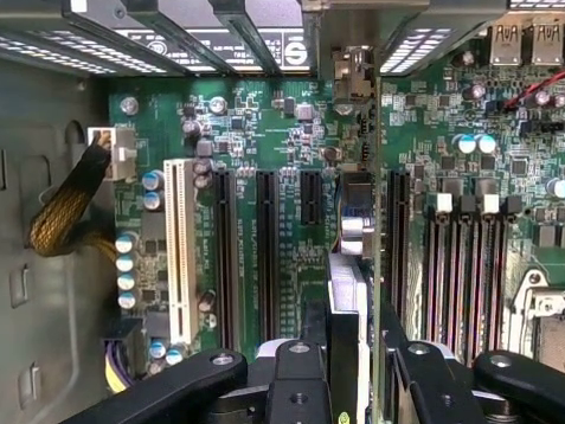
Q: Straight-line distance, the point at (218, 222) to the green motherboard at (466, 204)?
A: Roughly 112mm.
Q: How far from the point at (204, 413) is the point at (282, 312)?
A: Roughly 131mm.
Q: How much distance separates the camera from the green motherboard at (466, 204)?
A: Roughly 198mm.
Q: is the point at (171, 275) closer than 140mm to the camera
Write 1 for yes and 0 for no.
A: 0
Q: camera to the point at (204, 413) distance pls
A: Roughly 101mm.
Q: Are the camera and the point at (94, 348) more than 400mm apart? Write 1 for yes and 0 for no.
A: 0
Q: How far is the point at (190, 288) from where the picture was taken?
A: Roughly 221mm.
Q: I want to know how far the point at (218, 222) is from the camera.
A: Roughly 221mm.
